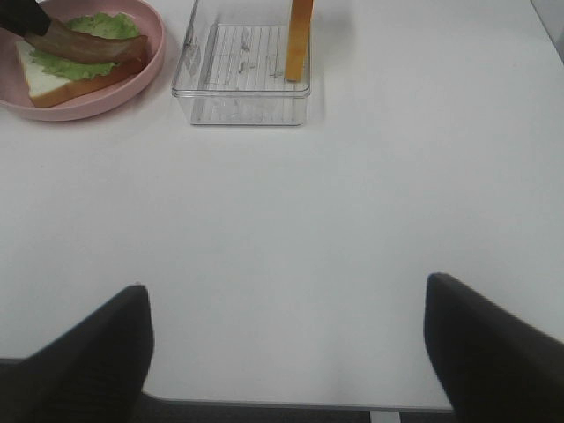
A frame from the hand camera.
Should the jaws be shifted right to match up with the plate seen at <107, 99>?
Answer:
Nope
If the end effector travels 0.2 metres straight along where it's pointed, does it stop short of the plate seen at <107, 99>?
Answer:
Yep
